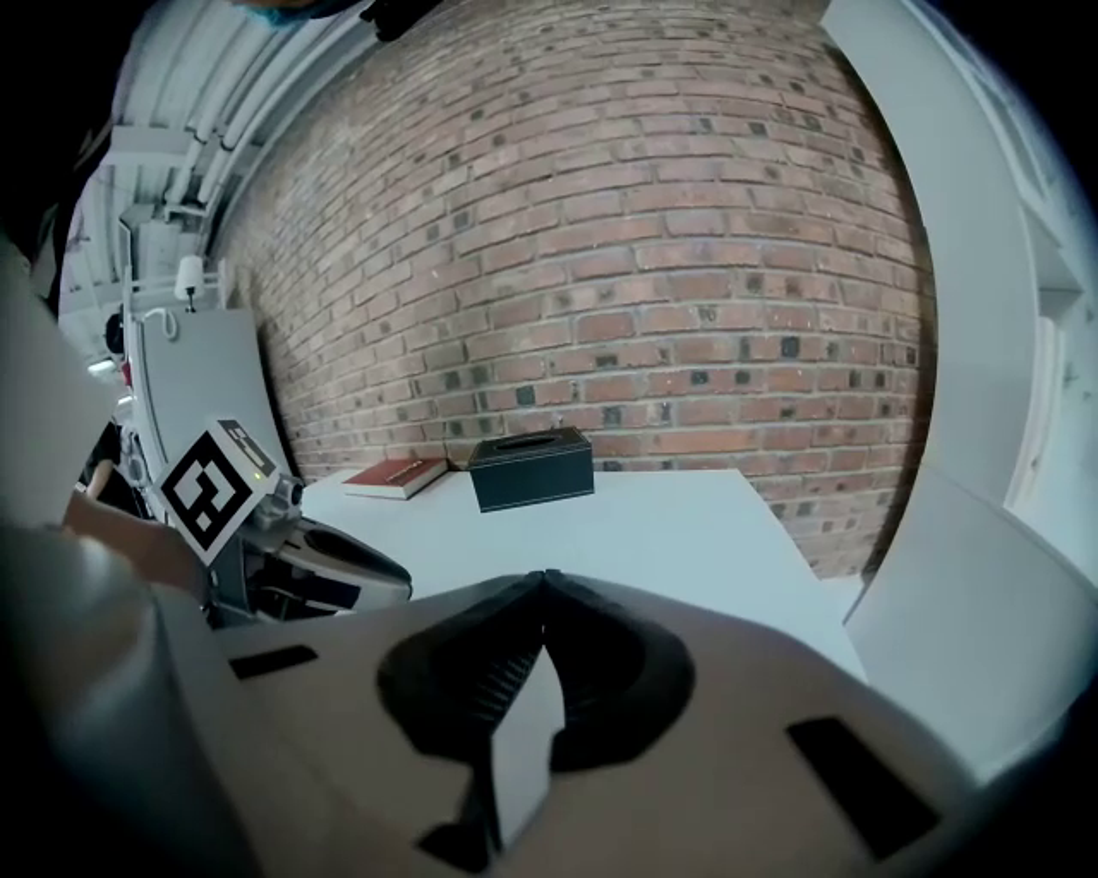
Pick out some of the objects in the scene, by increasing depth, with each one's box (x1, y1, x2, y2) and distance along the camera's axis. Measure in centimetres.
1. black tissue box: [468, 427, 594, 513]; 41.1 cm
2. red book: [343, 458, 448, 499]; 53.9 cm

